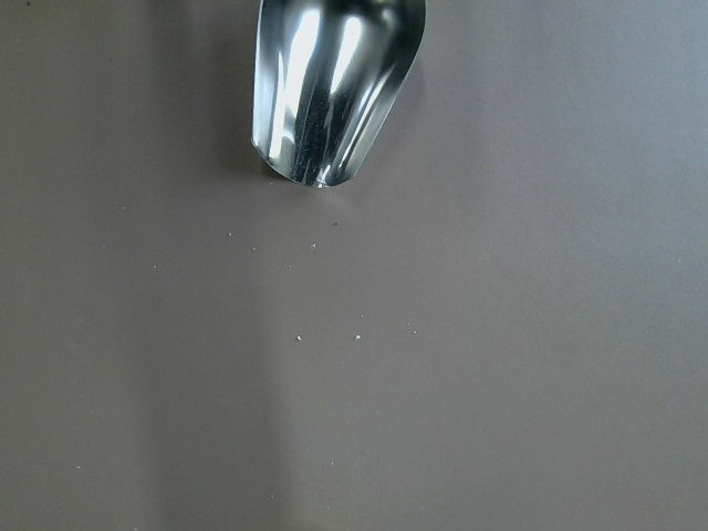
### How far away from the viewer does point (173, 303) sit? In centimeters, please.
Looks like 34.0 cm.

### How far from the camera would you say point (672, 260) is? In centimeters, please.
It's about 34.3 cm away.

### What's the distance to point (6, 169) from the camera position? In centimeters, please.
Looks like 33.6 cm.

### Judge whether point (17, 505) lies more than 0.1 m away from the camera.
yes

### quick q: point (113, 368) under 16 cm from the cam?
no

